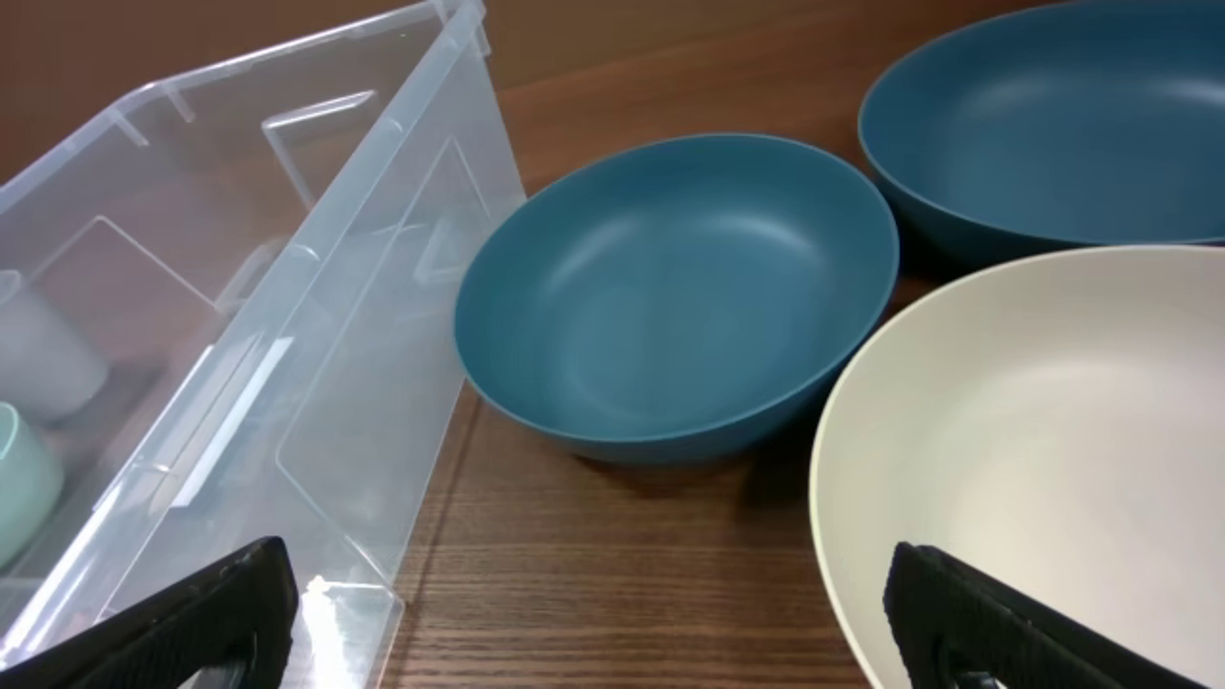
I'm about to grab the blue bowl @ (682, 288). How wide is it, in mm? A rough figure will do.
Looks like 191 mm.
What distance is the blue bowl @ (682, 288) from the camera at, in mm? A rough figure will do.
Approximately 336 mm.
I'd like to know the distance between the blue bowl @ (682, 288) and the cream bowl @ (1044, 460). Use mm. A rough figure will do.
The distance is about 179 mm.
